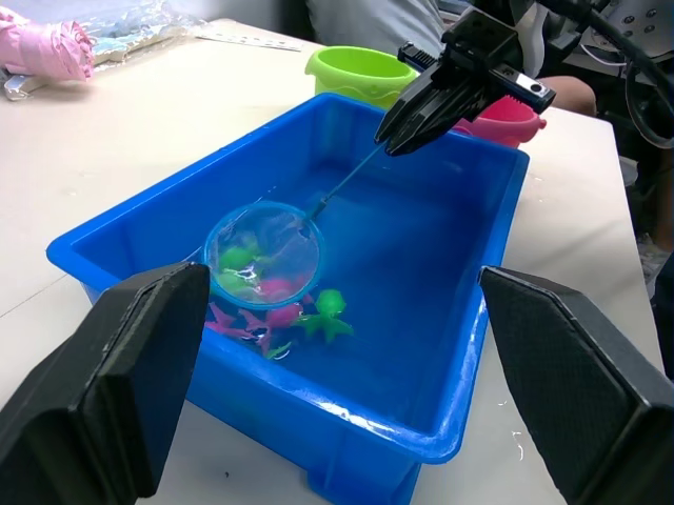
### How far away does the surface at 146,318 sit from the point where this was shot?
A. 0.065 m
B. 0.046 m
A

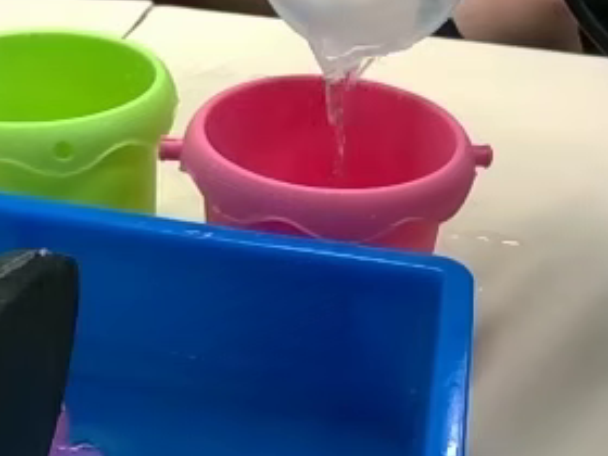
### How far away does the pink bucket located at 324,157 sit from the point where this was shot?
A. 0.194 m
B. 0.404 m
B

